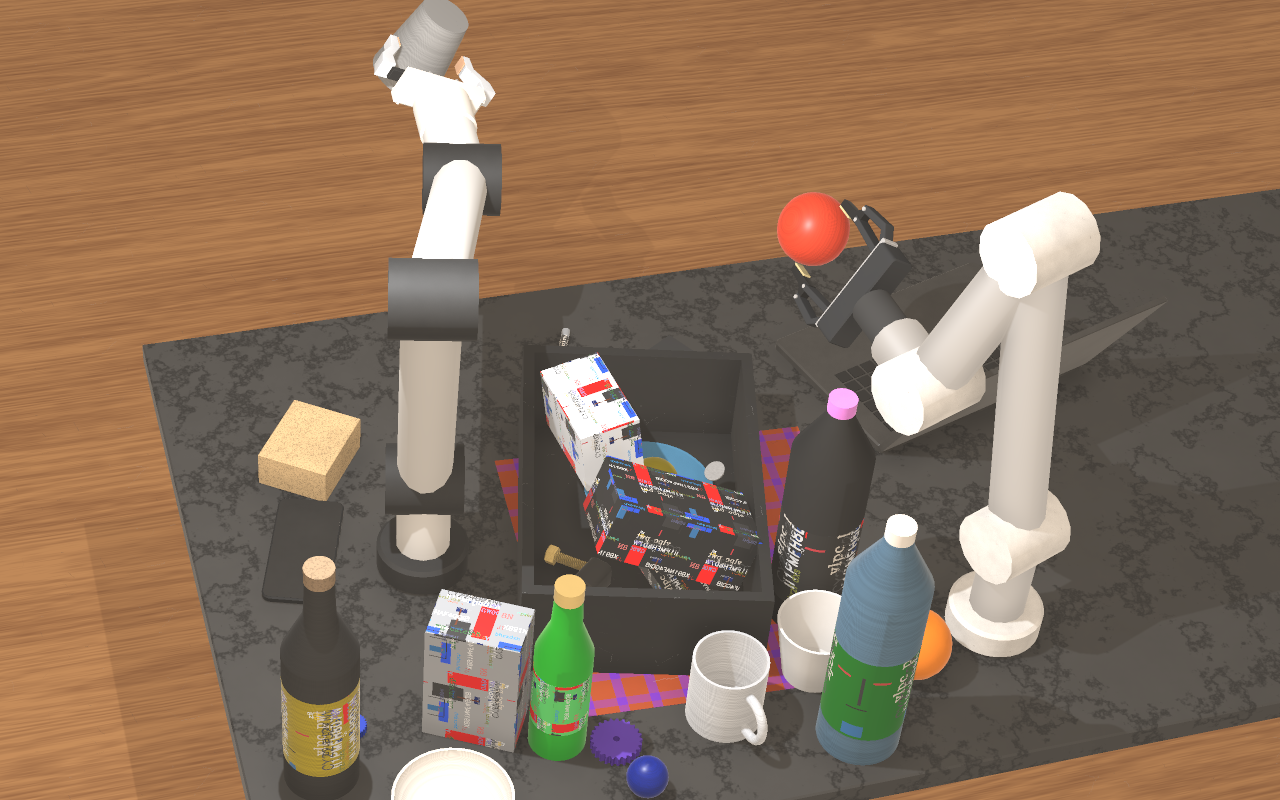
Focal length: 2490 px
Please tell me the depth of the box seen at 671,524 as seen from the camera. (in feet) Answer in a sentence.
The distance from the camera to the box seen at 671,524 comes out to 8.5 ft.

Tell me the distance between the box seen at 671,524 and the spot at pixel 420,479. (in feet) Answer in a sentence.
Taking depth into account, the box seen at 671,524 and the spot at pixel 420,479 are 0.9 ft apart.

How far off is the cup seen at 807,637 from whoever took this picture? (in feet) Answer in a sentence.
Along the camera's viewing axis, the cup seen at 807,637 is 8.7 ft out.

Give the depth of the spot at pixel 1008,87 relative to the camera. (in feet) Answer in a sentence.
The spot at pixel 1008,87 has a depth from the camera of 15.7 ft.

